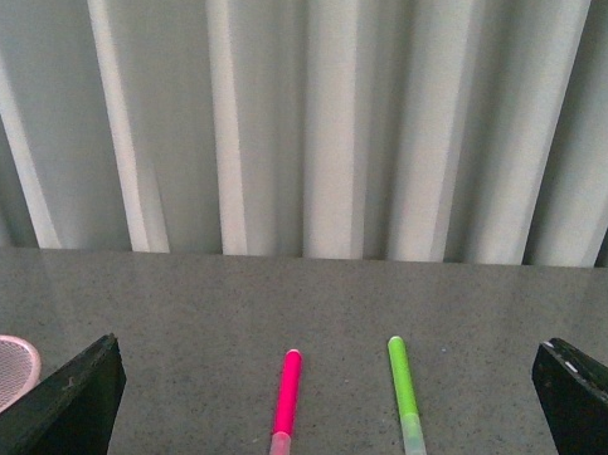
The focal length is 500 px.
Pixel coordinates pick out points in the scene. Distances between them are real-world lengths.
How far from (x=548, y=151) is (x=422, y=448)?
369 millimetres

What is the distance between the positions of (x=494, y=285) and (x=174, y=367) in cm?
38.3

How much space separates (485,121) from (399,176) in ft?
0.38

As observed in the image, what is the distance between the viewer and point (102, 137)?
63.6cm

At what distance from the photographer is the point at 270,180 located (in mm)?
627

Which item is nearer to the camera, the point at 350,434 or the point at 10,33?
the point at 350,434

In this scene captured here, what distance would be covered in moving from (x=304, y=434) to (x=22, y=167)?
46.5cm

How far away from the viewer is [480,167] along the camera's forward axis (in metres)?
0.63

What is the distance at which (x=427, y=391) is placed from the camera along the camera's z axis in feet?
1.48

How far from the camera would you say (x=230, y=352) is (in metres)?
0.49

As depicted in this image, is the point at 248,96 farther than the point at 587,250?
No

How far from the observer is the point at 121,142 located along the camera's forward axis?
0.58 metres

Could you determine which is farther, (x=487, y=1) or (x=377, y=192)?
(x=377, y=192)

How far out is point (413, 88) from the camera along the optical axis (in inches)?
22.50

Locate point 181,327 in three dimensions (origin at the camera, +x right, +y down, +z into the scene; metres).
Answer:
(-0.130, 0.107, 0.526)

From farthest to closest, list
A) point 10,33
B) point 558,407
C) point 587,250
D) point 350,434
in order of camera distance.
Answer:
point 587,250 > point 10,33 > point 350,434 > point 558,407

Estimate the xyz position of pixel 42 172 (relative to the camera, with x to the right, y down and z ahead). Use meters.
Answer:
(-0.324, -0.068, 0.604)

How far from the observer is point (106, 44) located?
1.681 ft

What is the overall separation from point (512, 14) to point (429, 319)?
1.109 ft

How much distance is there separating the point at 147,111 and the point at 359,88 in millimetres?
241

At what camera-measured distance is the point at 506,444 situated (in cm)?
40.2

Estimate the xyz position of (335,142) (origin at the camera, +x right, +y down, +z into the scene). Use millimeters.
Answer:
(36, -98, 583)

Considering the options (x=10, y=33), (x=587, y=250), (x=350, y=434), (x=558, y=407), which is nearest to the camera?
(x=558, y=407)
